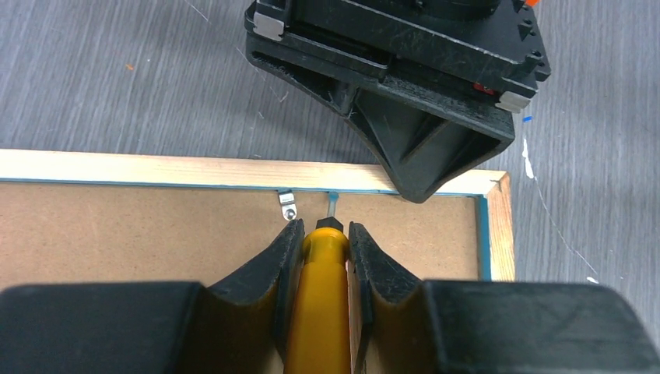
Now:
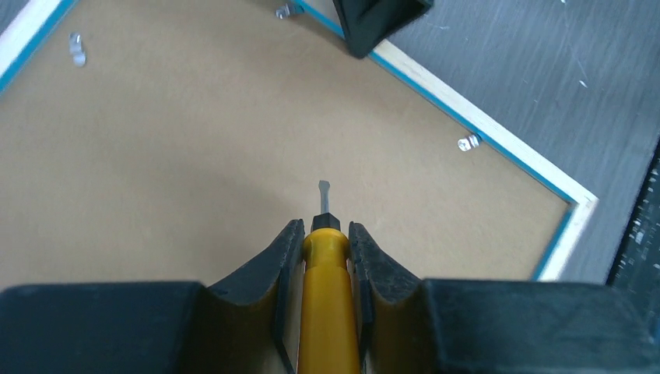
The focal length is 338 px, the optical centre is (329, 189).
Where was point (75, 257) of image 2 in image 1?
out of view
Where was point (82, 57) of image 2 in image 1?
out of view
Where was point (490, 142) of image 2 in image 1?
out of view
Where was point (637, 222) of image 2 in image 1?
out of view
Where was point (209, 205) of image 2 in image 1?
out of view
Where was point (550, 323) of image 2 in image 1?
on the gripper
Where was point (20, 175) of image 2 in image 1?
out of view
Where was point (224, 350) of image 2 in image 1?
on the gripper
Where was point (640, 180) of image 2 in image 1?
out of view
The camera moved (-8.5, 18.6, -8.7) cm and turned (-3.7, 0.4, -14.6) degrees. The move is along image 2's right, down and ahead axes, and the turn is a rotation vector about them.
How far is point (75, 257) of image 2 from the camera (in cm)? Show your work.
Same point in image 1: out of view, so can't triangulate
Depth ≈ 22.9 cm
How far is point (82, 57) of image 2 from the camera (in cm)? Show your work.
Same point in image 1: out of view, so can't triangulate
Depth ≈ 23.3 cm
